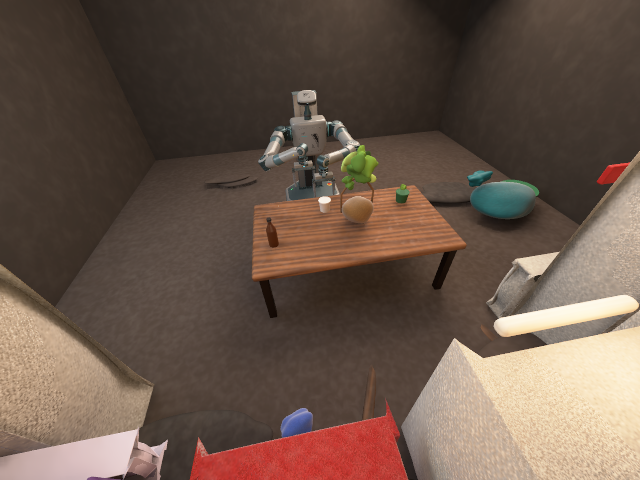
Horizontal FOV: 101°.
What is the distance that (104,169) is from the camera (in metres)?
2.885

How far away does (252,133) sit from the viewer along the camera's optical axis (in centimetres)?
408.2

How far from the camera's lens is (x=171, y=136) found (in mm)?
3913

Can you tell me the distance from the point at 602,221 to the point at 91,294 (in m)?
3.334

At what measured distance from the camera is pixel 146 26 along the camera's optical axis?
3096 millimetres

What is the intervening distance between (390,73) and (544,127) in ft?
7.022

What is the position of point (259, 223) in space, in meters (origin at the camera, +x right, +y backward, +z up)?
(-0.452, -1.960, 0.123)

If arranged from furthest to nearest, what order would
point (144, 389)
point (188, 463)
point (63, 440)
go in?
point (144, 389) → point (188, 463) → point (63, 440)

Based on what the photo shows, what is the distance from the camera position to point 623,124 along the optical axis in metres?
2.127

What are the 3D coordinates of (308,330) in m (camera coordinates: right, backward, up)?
(-0.081, -1.839, -0.634)

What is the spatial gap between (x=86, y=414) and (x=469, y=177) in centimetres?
319.3

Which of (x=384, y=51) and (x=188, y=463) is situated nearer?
(x=188, y=463)

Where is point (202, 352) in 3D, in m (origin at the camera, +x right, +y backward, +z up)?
(-0.784, -1.750, -0.750)

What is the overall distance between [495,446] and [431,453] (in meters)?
0.329

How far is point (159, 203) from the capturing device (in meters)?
3.158

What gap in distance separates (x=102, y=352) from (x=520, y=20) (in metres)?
4.656

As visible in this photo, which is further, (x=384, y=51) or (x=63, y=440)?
(x=384, y=51)

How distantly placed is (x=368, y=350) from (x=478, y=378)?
43.13 inches

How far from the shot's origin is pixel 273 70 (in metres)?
3.594

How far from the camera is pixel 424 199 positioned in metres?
2.111

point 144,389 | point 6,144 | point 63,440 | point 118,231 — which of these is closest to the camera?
point 63,440

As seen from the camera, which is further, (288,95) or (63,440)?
(288,95)

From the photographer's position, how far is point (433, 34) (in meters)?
3.639
